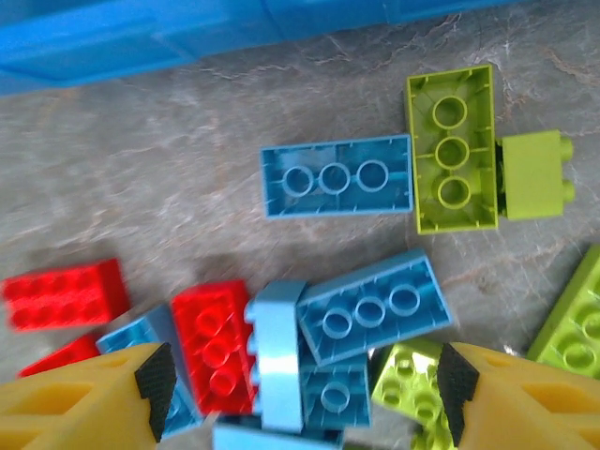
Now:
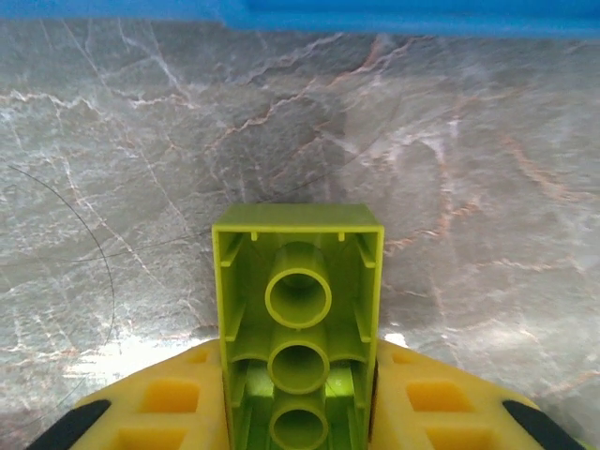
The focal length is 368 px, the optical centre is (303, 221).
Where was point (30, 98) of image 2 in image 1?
[266, 68]
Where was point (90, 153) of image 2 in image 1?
[295, 93]
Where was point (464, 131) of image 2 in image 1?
[514, 49]
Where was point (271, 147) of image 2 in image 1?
[394, 76]
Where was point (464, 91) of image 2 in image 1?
[511, 25]
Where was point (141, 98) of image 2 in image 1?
[321, 59]
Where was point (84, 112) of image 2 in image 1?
[292, 71]
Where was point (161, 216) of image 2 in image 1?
[333, 124]
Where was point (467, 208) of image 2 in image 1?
[522, 98]
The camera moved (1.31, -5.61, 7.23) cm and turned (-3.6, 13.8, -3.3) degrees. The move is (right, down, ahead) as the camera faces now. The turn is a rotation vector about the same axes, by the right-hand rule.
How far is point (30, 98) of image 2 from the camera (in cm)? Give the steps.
In image 1: (266, 68)
Lens distortion: small
With the camera's turn undone = (266, 68) rotated by (3.6, -13.8, 3.3) degrees = (180, 26)
Shift in x = 180 - 30 = 150 px
Pixels from centre = 180 - 303 = -123 px
Depth = (focal length × move right - pixels from centre × move ahead) / shift = (368 × 1.31 - (-123) × 7.23) / 150 = (482.08 - (-889.29)) / 150 = 1371.37 / 150 = 9.1 cm
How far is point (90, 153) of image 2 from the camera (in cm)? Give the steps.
In image 1: (295, 93)
Lens distortion: small
With the camera's turn undone = (295, 93) rotated by (3.6, -13.8, 3.3) degrees = (211, 59)
Shift in x = 211 - 90 = 121 px
Pixels from centre = 211 - 303 = -92 px
Depth = (focal length × move right - pixels from centre × move ahead) / shift = (368 × 1.31 - (-92) × 7.23) / 121 = (482.08 - (-665.16)) / 121 = 1147.24 / 121 = 9.5 cm
